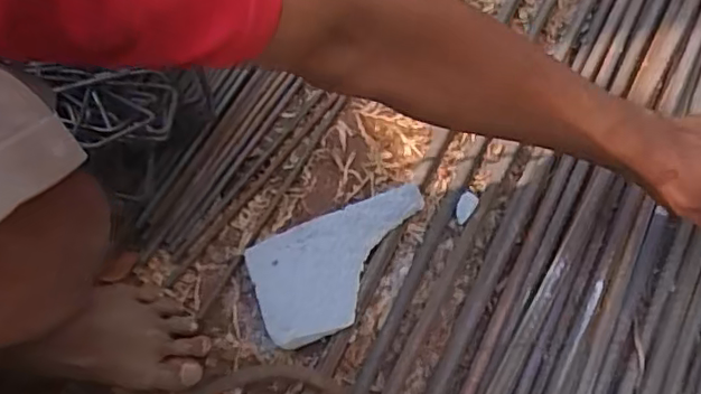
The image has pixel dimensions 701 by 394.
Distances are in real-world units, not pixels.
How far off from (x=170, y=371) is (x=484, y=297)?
28.7 cm

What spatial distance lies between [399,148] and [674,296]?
0.29 metres

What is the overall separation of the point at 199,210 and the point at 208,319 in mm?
112

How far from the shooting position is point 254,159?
27.13 inches

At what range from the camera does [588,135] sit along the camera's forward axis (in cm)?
43.7

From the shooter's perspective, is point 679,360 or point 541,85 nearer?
point 541,85

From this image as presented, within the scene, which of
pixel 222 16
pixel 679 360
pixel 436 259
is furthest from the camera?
pixel 436 259

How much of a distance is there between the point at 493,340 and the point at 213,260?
274 millimetres

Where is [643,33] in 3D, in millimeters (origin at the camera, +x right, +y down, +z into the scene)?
(310, -174, 700)

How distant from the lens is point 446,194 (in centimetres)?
64.4

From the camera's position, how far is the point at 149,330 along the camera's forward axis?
59.3cm

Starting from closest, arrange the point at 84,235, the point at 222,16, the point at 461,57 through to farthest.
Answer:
1. the point at 84,235
2. the point at 222,16
3. the point at 461,57

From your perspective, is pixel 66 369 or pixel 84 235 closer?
pixel 84 235

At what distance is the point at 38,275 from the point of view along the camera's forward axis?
0.722 feet

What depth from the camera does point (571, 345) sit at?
1.839ft

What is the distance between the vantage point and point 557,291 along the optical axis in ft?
1.87

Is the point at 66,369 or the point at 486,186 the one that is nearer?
the point at 66,369

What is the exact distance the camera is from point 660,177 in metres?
0.46

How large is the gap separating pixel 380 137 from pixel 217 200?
0.587 feet

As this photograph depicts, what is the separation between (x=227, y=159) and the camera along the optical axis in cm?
68.3

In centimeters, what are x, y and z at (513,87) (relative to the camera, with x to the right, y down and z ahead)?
(9.9, -6.6, 40.0)

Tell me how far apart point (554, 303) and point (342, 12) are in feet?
1.12

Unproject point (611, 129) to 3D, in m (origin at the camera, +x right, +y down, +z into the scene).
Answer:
(0.175, -0.045, 0.443)
